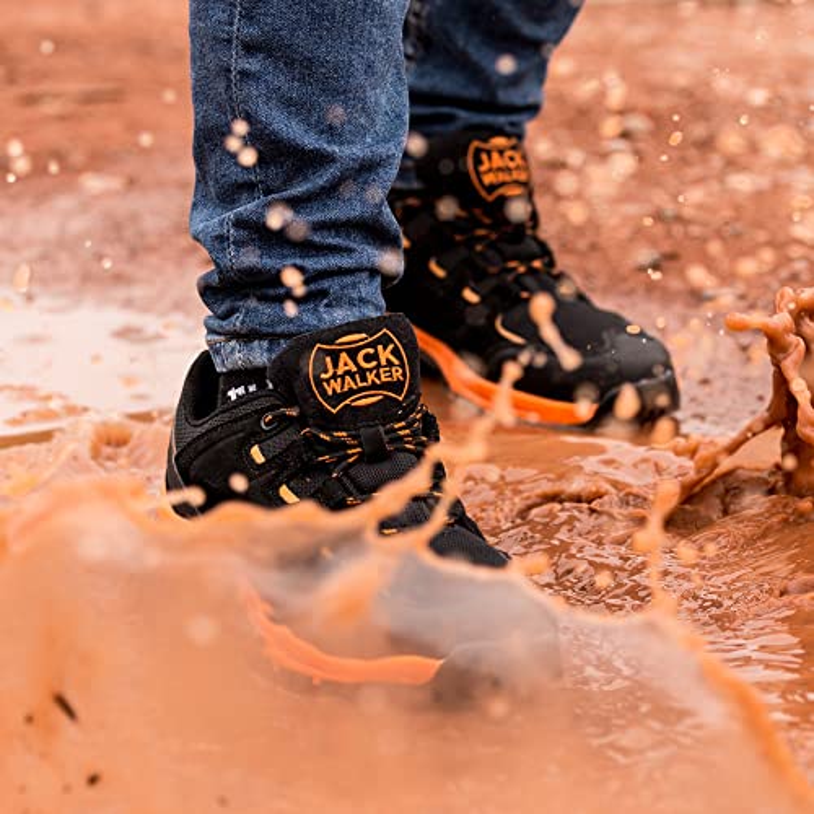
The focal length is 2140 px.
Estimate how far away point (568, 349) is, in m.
1.712
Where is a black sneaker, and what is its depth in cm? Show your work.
Location: (319, 432)
Edge pixels: (176, 412), (433, 442)
Size in the image = √((433 - 176)² + (442 - 412)²) = 259 px
Real size ≈ 15.7 cm
Distance = focal length · real size / size in the image = 2140 · 15.7 / 259 = 129.7 cm
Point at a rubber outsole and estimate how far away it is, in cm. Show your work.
Location: (538, 404)
Edge pixels: (424, 355), (671, 411)
Size in the image = √((671 - 424)² + (411 - 355)²) = 253 px
Real size ≈ 20.4 cm
Distance = focal length · real size / size in the image = 2140 · 20.4 / 253 = 172.6 cm
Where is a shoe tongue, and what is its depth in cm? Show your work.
Location: (350, 373)
Edge pixels: (274, 386), (417, 362)
Size in the image = √((417 - 274)² + (386 - 362)²) = 145 px
Real size ≈ 8.7 cm
Distance = focal length · real size / size in the image = 2140 · 8.7 / 145 = 128.4 cm
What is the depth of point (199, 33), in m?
1.293
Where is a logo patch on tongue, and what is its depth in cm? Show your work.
Location: (358, 371)
Edge pixels: (311, 380), (406, 363)
Size in the image = √((406 - 311)² + (380 - 363)²) = 97 px
Real size ≈ 5.8 cm
Distance = focal length · real size / size in the image = 2140 · 5.8 / 97 = 128.0 cm
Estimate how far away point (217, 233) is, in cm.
131.2
